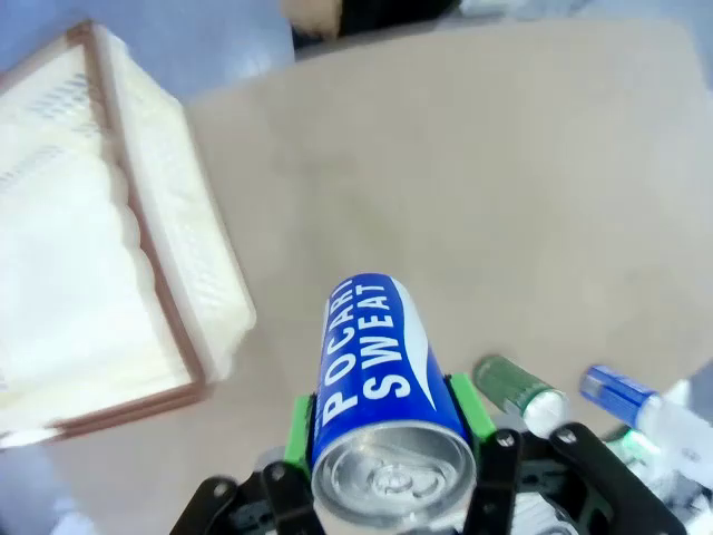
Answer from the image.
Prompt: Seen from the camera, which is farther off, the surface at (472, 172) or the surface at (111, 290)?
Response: the surface at (472, 172)

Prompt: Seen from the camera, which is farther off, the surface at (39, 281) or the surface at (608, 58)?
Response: the surface at (608, 58)

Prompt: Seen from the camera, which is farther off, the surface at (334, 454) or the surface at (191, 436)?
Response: the surface at (191, 436)

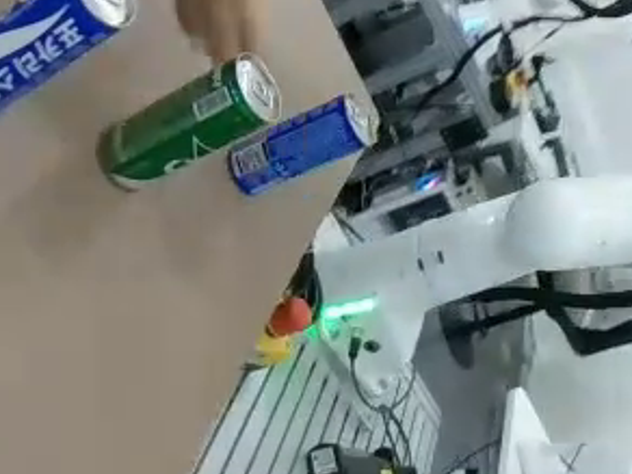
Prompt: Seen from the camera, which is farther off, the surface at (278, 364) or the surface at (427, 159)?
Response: the surface at (427, 159)

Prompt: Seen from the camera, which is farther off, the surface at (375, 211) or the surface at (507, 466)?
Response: the surface at (375, 211)

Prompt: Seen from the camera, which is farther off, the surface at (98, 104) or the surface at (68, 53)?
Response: the surface at (98, 104)

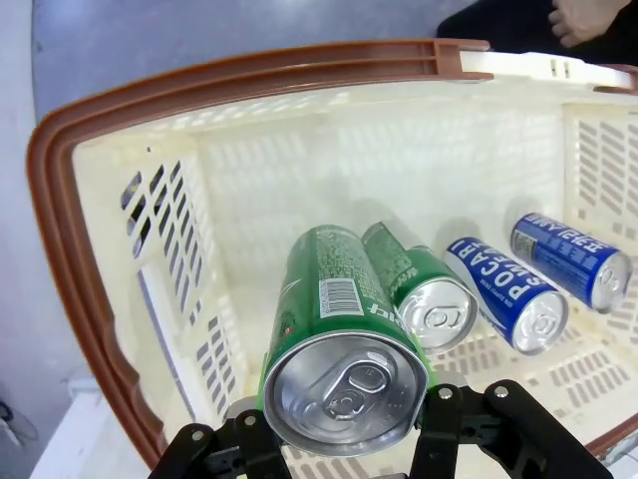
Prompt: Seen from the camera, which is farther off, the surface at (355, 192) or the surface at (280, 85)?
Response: the surface at (355, 192)

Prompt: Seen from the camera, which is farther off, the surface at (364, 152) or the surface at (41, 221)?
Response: the surface at (364, 152)

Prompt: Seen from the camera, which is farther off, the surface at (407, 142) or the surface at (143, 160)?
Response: the surface at (407, 142)

